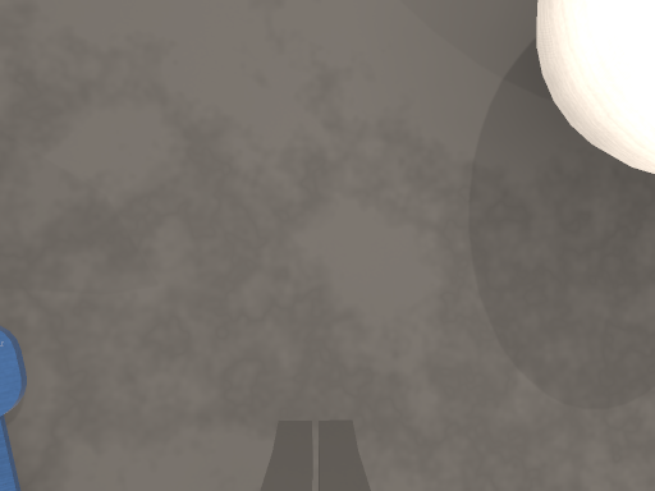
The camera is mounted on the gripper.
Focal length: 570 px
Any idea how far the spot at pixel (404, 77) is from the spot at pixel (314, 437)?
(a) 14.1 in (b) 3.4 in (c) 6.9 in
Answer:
b
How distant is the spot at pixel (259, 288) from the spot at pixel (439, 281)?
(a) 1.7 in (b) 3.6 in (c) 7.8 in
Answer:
a
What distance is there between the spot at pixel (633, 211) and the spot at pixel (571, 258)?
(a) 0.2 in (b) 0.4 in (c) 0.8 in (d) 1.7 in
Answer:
c
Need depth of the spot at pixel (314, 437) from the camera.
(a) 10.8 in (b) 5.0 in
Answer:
b
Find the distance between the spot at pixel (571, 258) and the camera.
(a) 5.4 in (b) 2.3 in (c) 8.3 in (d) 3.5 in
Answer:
a
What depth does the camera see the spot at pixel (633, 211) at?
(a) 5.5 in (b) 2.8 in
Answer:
a
